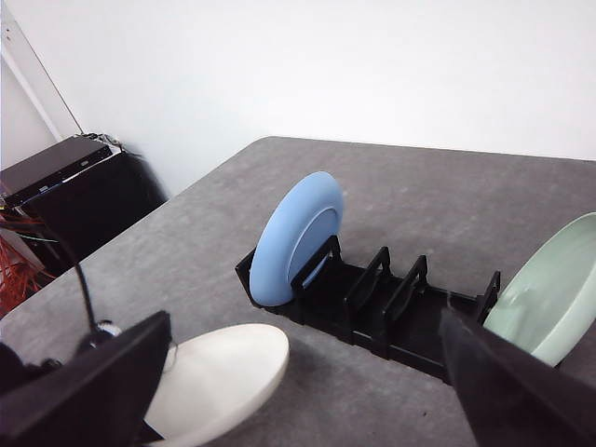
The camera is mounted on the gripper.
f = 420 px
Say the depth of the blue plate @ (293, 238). 50.2 cm
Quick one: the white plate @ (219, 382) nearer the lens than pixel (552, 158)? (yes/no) yes
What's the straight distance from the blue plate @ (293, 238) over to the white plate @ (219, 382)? 17.6 cm
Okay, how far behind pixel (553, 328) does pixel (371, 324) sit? 22.7 cm
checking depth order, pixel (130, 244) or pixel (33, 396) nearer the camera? pixel (33, 396)
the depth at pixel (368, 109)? 91.5 cm
